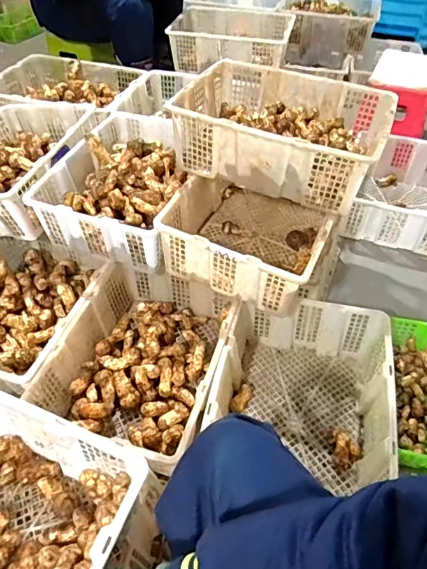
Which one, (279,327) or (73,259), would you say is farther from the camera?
(73,259)

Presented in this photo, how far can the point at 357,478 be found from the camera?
2.904 ft

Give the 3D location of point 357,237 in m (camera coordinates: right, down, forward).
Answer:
(0.453, -0.149, 1.347)

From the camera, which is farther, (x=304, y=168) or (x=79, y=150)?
(x=79, y=150)

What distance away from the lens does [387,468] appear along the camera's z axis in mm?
749

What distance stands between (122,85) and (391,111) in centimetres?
98.0

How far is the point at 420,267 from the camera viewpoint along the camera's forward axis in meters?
1.27

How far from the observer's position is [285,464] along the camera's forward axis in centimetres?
48.9

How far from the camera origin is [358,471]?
88.8 centimetres

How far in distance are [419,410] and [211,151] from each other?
0.75 metres

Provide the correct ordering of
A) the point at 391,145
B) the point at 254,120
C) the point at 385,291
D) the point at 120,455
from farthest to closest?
the point at 391,145
the point at 385,291
the point at 254,120
the point at 120,455

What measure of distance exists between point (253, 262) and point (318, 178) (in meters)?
0.24

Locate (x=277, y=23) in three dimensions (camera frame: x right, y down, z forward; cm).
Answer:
(26.6, -108.1, 177.2)

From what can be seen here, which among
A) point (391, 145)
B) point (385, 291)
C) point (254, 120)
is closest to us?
point (254, 120)

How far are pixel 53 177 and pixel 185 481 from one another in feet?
2.78

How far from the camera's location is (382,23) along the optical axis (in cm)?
236.2

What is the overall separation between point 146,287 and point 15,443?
52.9 cm

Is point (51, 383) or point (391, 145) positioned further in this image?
point (391, 145)

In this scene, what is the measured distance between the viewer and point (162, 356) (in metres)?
1.03

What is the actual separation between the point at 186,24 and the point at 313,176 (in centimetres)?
119.8

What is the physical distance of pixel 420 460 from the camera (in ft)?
2.77

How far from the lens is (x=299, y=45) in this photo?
2084 mm

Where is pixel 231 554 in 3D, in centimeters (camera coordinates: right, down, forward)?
(1.5, 23.5, 37.2)
